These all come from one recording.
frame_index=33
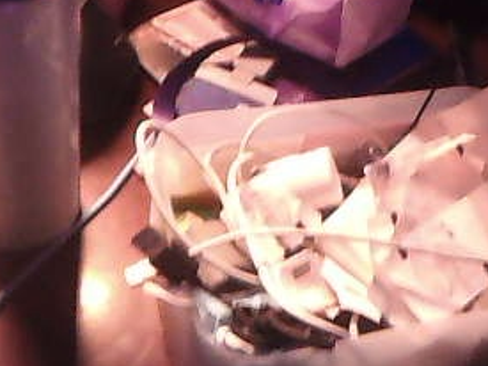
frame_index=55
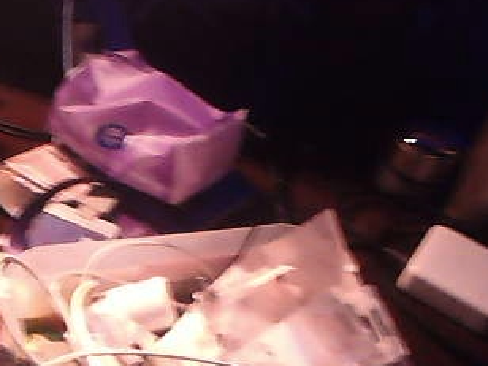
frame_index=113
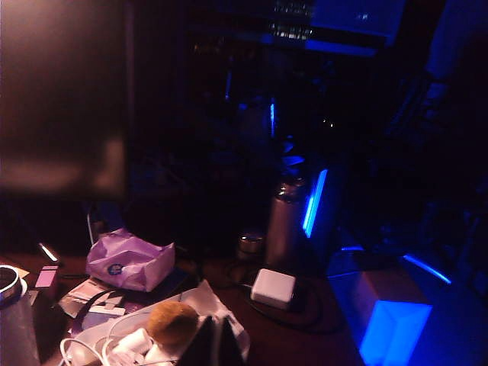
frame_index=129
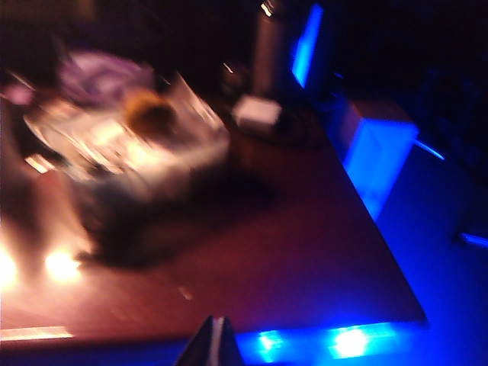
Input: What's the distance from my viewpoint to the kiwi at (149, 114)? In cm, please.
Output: 47.3
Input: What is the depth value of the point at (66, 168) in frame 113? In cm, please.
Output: 67.9
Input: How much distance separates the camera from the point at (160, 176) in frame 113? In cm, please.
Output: 103.8
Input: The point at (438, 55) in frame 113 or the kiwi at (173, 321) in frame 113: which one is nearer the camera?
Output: kiwi at (173, 321) in frame 113
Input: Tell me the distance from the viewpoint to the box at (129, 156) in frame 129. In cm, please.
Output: 47.1
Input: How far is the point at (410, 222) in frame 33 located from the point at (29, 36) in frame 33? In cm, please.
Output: 21.2
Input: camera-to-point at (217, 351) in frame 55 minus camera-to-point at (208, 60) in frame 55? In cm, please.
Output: -40.2
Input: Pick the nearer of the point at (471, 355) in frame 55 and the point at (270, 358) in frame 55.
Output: point at (270, 358) in frame 55
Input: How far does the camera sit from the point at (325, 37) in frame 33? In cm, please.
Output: 55.6
